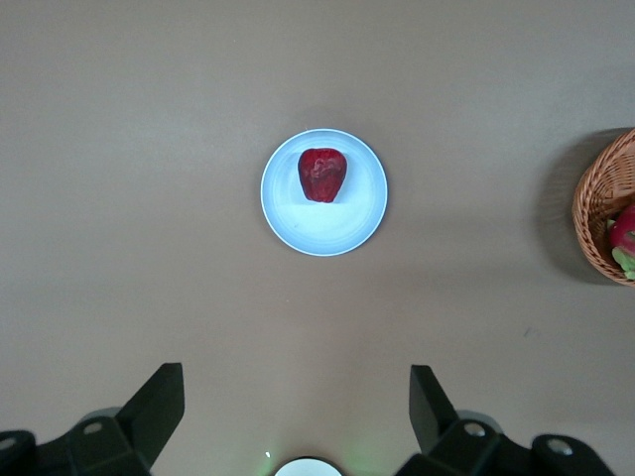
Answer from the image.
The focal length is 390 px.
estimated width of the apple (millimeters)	67
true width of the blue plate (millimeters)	203
